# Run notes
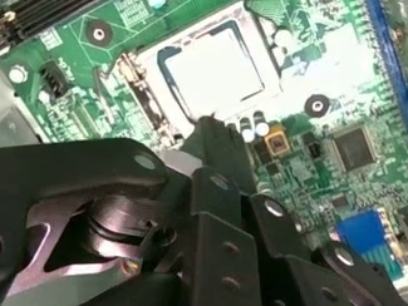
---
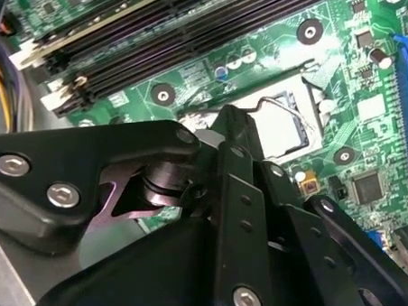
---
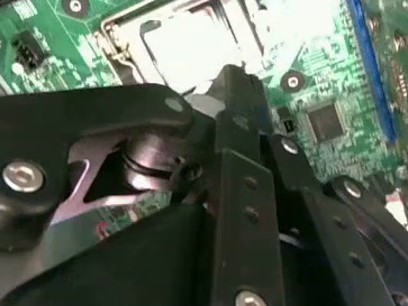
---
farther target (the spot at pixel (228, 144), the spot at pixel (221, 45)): spot at pixel (221, 45)
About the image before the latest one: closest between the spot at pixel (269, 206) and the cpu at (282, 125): spot at pixel (269, 206)
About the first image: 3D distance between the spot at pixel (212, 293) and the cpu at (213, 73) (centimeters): 16.0
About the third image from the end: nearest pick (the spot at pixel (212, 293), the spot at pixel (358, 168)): spot at pixel (212, 293)
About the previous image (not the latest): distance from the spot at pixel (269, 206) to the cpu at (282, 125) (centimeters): 8.4
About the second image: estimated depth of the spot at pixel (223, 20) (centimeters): 15.5
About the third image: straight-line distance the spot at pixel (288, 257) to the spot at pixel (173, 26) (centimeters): 13.2
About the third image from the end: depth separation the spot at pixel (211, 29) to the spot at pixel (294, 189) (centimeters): 4.0
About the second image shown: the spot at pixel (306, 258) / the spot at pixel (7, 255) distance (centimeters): 6.3
